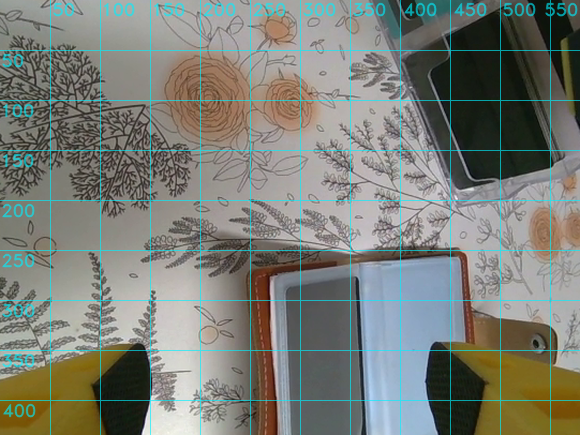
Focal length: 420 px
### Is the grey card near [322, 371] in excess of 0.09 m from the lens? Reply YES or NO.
YES.

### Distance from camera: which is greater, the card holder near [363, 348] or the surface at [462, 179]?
The surface at [462, 179] is the farther one.

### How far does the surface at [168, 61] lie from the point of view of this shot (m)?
Its depth is about 0.178 m.

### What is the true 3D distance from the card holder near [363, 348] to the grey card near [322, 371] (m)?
They're about 0.030 m apart.

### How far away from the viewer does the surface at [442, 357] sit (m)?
Estimated at 0.086 m.

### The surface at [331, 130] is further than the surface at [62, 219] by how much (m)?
Something like 0.063 m.

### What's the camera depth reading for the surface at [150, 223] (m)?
Around 0.171 m.

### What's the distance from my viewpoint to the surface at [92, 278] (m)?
I'd estimate 0.159 m.

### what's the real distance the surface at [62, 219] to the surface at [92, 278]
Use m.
About 0.025 m, straight-line.

